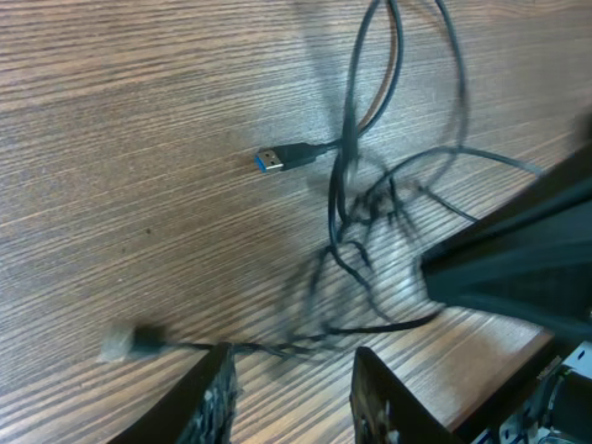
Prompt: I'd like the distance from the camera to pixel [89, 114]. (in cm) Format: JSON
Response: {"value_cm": 18.8}

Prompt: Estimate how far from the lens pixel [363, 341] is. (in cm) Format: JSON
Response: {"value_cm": 29.7}

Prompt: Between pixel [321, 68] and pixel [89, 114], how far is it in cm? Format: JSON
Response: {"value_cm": 13.7}

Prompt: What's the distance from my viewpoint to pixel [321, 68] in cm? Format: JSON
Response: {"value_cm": 25.0}

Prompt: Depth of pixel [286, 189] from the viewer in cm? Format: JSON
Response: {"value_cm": 24.8}

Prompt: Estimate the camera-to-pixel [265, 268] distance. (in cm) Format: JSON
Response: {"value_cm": 24.6}

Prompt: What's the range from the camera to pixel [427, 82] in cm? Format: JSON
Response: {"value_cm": 30.0}

